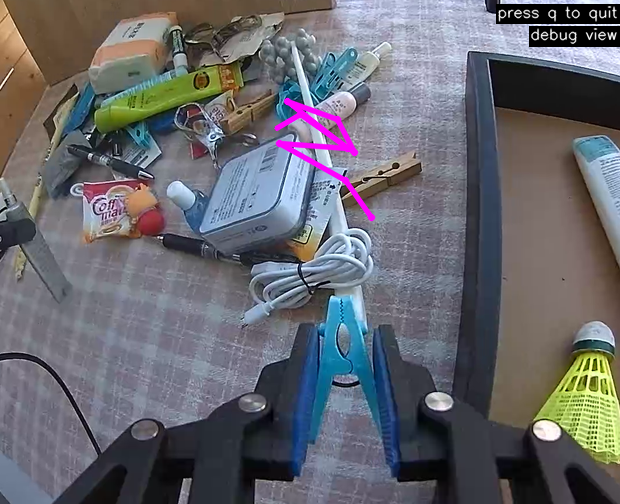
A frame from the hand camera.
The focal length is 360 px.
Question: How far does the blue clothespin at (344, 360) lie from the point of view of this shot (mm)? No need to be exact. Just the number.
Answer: 103

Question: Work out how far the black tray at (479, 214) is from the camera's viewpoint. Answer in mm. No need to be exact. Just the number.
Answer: 163

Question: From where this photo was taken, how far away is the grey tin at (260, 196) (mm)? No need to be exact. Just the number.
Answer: 196

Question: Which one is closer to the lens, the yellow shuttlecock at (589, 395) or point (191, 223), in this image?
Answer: yellow shuttlecock at (589, 395)

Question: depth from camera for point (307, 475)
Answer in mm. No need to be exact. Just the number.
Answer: 181

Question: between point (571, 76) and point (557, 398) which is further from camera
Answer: point (571, 76)

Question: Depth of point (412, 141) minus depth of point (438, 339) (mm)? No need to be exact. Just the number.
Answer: 45

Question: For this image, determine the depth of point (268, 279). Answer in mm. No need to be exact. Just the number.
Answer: 208

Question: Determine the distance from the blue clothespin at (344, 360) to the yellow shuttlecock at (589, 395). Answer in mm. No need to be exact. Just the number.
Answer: 125

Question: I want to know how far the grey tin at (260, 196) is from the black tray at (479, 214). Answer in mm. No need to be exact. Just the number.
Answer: 116

